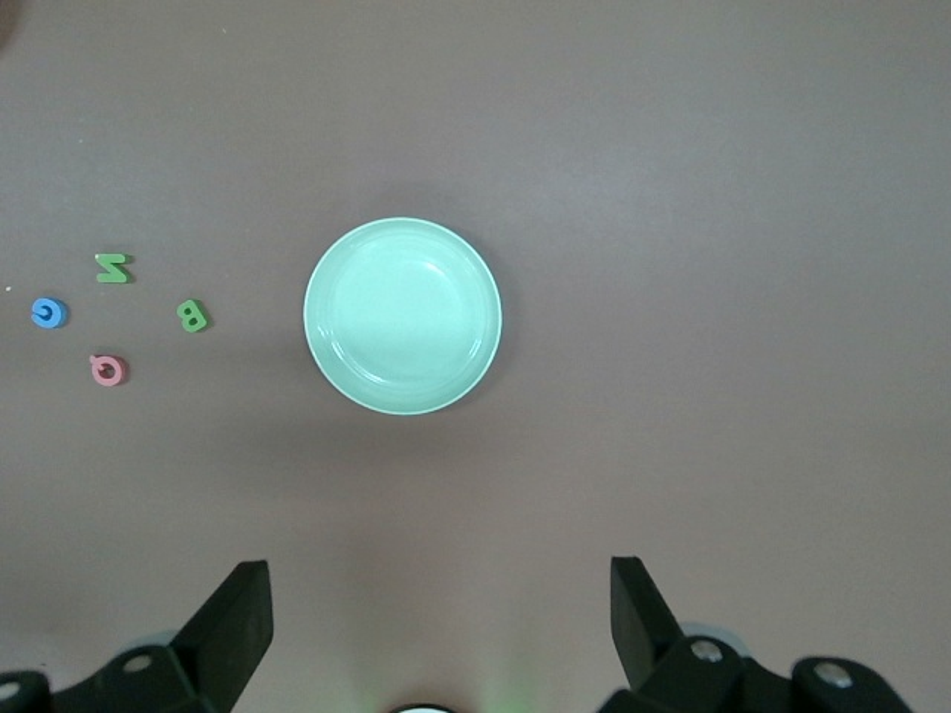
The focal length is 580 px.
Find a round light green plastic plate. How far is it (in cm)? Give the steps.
Location: (404, 315)
Opposite edges: (332, 245), (473, 387)
Apparent size = √((473 − 332)² + (387 − 245)²) = 200 px
Actual size ≈ 19.9 cm
Distance from the camera = focal length × actual size / apparent size = 580 × 19.9 / 200 = 57.7 cm
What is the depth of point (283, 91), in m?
0.56
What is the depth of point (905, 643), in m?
0.65
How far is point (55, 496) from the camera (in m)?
0.65
